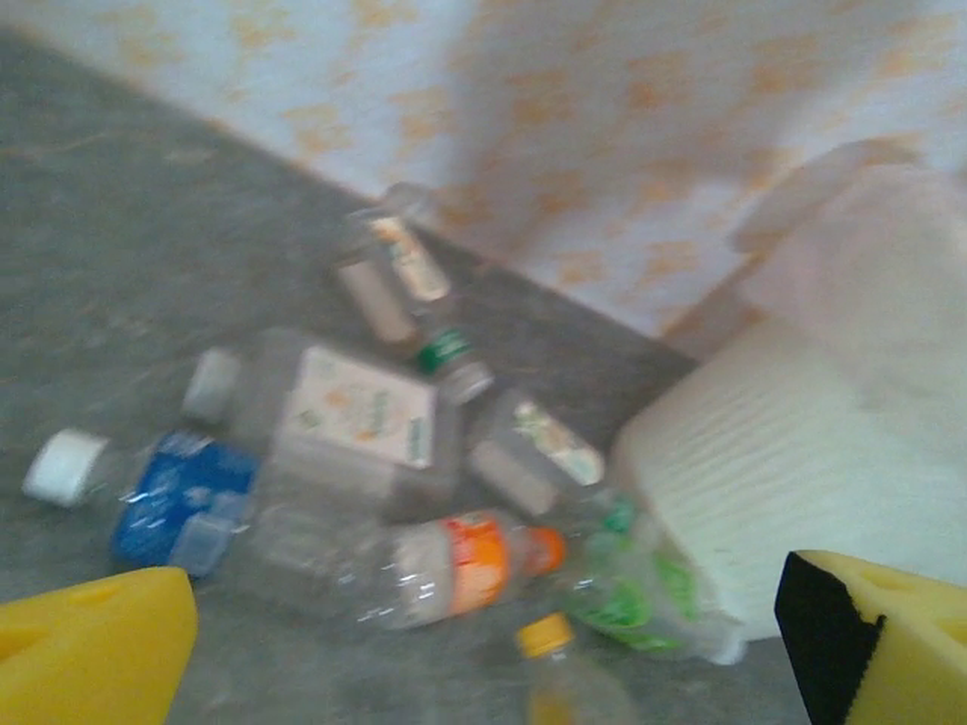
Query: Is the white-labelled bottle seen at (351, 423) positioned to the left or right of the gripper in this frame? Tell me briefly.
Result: Looks like left.
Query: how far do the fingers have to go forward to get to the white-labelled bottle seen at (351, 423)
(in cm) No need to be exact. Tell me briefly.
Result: The white-labelled bottle seen at (351, 423) is 23 centimeters ahead.
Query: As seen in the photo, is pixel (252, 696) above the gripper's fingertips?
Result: No.
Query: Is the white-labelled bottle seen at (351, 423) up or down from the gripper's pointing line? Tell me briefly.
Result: It's down.
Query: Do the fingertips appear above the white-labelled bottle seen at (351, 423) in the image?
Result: No.
